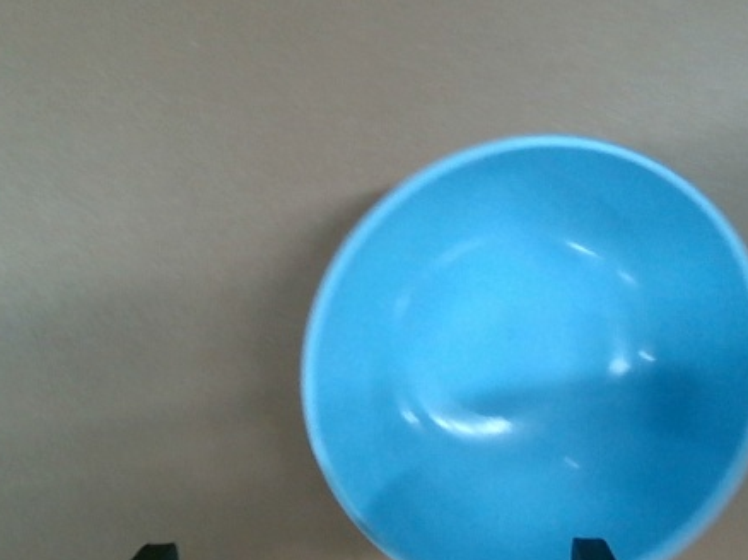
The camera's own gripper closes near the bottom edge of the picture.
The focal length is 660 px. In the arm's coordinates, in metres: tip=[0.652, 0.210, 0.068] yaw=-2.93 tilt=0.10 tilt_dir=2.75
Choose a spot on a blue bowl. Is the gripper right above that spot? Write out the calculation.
Blue bowl: at (538, 366)
Where the gripper would land: (376, 502)
Gap right in the image ~ 0.059 m
Gap up in the image ~ 0.028 m
Image right, in the arm's axes = (cos(yaw), sin(yaw)) = (cos(-2.93), sin(-2.93)) = (-0.978, -0.210)
Image up, in the arm's axes = (-sin(yaw), cos(yaw)) = (0.210, -0.978)
Move = gap right * image right + gap up * image up = 0.059 * (-0.978, -0.210) + 0.028 * (0.210, -0.978) = (-0.052, -0.040) m
New position = tip + move = (0.652, 0.210) + (-0.052, -0.040) = (0.600, 0.170) m
Length of the move = sqrt((-0.052)**2 + (-0.040)**2) = 0.066 m
Lined up (within 0.02 m)? 0.066 >= 0.02, so no
